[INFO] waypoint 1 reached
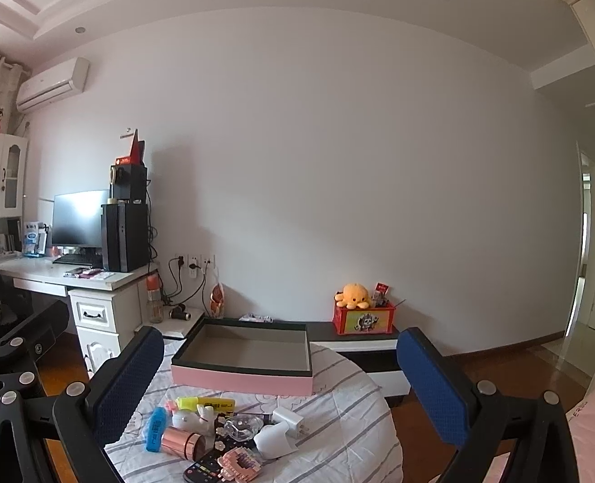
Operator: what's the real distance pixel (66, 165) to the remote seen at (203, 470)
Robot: About 2.20 m
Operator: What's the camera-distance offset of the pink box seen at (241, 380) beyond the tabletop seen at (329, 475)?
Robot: About 0.20 m
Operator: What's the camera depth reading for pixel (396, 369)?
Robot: About 1.31 m
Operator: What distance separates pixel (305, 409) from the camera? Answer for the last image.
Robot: About 0.44 m
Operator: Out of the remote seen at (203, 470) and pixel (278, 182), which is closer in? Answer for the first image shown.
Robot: The remote seen at (203, 470)
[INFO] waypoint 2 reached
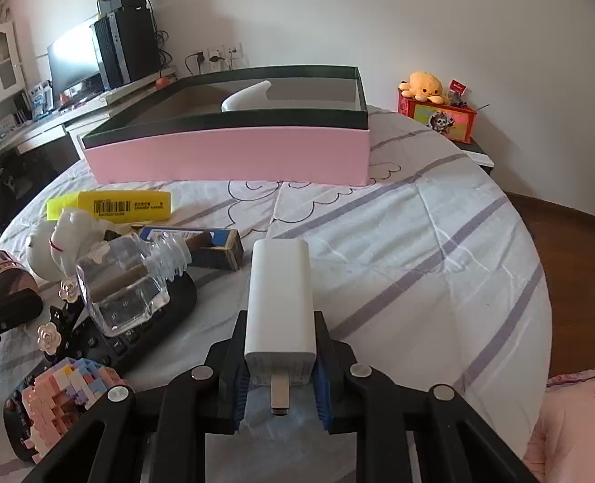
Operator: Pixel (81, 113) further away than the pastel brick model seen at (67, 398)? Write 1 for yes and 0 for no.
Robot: 1
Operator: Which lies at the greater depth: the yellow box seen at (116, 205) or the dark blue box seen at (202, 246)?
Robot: The yellow box
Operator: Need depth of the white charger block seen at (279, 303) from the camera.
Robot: About 0.09 m
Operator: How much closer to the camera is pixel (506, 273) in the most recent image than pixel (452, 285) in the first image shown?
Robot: 1.56 m
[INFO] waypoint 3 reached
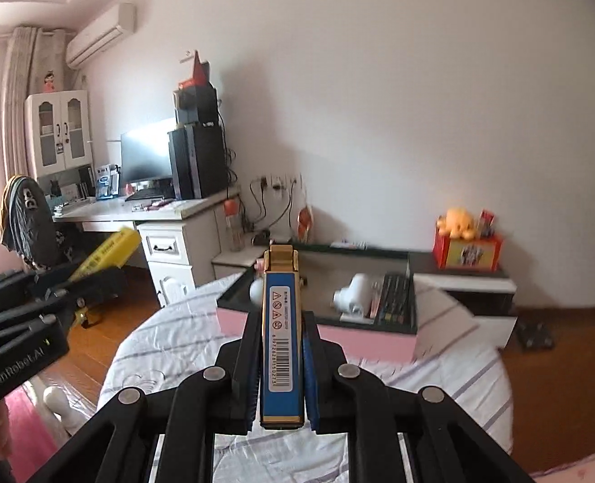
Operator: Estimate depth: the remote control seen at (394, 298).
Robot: About 0.39 m
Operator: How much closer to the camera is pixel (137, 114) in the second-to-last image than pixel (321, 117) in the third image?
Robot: 1.03 m
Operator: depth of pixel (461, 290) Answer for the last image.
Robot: About 1.03 m
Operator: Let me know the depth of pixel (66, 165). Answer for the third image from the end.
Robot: About 1.50 m
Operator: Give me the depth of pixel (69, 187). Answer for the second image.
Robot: About 0.25 m
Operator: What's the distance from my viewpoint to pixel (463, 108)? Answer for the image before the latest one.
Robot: About 0.94 m
